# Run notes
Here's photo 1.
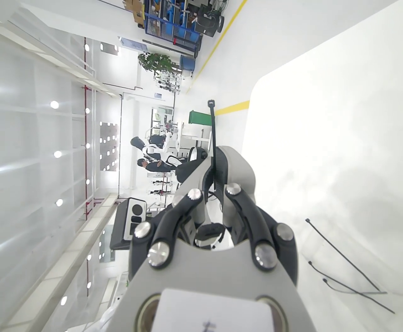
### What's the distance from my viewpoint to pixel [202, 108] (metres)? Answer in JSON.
{"estimate_m": 3.39}

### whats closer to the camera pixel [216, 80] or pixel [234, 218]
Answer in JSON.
{"estimate": "pixel [234, 218]"}

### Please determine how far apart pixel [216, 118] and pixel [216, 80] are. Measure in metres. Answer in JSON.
{"estimate_m": 0.82}

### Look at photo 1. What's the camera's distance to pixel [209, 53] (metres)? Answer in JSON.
{"estimate_m": 3.37}

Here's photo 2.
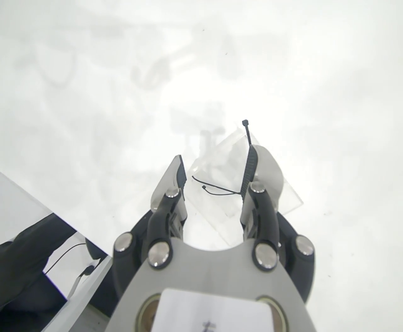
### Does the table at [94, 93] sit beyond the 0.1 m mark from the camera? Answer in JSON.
{"estimate": true}

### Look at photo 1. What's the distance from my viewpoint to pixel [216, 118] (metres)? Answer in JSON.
{"estimate_m": 2.63}

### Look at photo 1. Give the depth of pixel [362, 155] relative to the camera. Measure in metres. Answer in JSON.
{"estimate_m": 0.19}

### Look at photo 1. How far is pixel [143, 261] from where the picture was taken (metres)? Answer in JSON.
{"estimate_m": 0.06}

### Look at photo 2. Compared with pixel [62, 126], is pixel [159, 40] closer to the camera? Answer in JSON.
{"estimate": true}

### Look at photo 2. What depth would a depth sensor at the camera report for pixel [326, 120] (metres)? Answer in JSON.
{"estimate_m": 0.16}

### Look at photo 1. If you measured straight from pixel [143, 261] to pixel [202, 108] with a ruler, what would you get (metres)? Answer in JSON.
{"estimate_m": 3.55}

